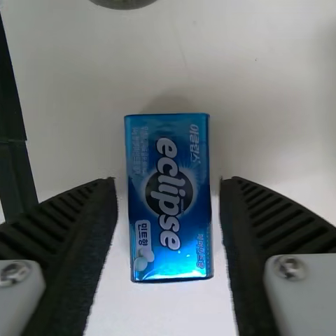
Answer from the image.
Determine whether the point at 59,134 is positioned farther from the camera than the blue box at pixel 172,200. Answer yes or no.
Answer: yes
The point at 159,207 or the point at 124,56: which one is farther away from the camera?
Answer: The point at 124,56.
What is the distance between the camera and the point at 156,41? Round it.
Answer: Its depth is about 0.14 metres.
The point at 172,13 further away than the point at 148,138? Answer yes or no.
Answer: yes
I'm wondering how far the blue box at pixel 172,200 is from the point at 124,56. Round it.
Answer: Around 0.08 metres, point to point.
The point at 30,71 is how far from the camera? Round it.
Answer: Maybe 0.14 metres.
